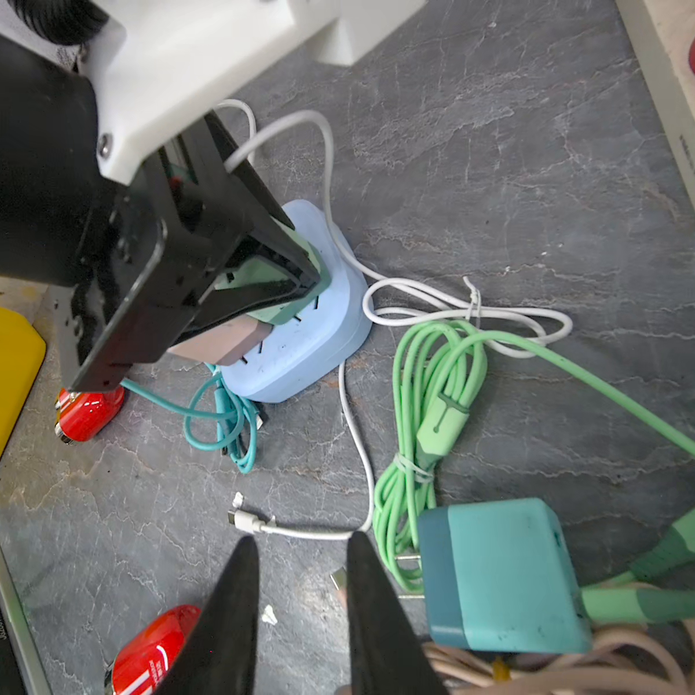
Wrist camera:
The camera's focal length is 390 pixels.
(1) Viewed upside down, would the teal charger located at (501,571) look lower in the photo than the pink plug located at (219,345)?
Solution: no
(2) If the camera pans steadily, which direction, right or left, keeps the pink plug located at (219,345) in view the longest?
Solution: left
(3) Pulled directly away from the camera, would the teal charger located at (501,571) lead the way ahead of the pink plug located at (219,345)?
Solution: no
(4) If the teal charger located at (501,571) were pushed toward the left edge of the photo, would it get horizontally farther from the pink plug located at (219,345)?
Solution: no
